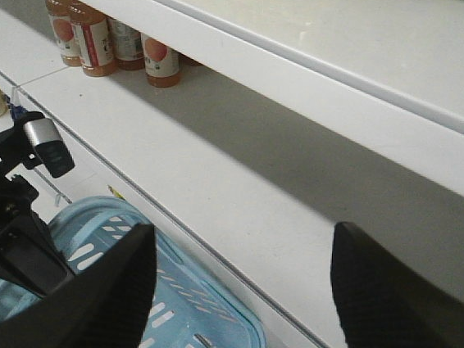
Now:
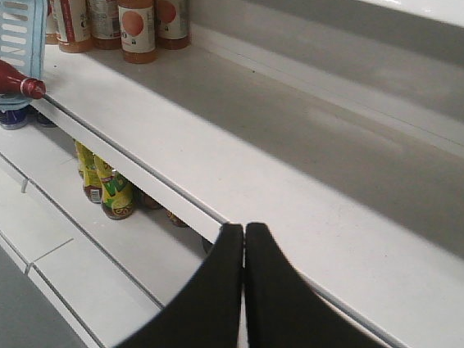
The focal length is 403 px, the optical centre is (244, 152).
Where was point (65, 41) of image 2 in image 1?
[89, 66]
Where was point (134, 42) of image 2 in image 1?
[157, 67]
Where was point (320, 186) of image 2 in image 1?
hidden
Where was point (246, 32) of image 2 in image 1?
hidden
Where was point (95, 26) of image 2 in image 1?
[118, 48]
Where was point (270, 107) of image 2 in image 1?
[298, 138]
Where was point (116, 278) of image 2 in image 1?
hidden
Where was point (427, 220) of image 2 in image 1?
[461, 281]
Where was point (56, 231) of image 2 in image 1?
hidden
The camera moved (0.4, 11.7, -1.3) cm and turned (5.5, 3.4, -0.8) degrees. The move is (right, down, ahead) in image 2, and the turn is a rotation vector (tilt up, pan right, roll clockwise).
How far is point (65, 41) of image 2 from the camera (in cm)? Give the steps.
Match in image 1: (89, 66)
Lens distortion: small
Corrected for the turn = (89, 66) rotated by (-5.5, -3.4, 0.8) degrees = (65, 102)
Parallax in y = 102 − 41 = 61 px
Pixels from centre = 102 − 152 = -50 px
Depth = (focal length × move down − pixels from centre × move ahead) / parallax = (403 × 11.7 − (-50) × (-1.3)) / 61 = (4715.1 − 65) / 61 = 4650.1 / 61 = 76.2 cm
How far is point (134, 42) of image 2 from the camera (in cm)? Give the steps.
Match in image 1: (157, 67)
Lens distortion: small
Corrected for the turn = (157, 67) rotated by (-5.5, -3.4, 0.8) degrees = (134, 104)
Parallax in y = 104 − 42 = 62 px
Pixels from centre = 104 − 152 = -48 px
Depth = (focal length × move down − pixels from centre × move ahead) / parallax = (403 × 11.7 − (-48) × (-1.3)) / 62 = (4715.1 − 62.4) / 62 = 4652.7 / 62 = 75.0 cm
